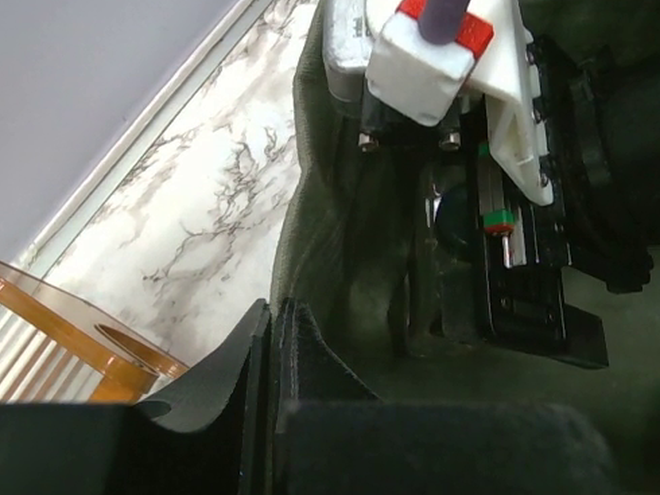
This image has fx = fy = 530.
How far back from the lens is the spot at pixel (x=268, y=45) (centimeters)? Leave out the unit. 50.8
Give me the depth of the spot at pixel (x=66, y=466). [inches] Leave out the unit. 1.2
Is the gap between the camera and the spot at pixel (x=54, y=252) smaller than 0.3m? no
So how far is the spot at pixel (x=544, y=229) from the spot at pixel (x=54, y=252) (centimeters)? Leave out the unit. 43.1
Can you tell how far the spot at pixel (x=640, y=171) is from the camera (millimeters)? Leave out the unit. 155
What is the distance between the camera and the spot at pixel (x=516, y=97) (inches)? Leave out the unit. 4.7
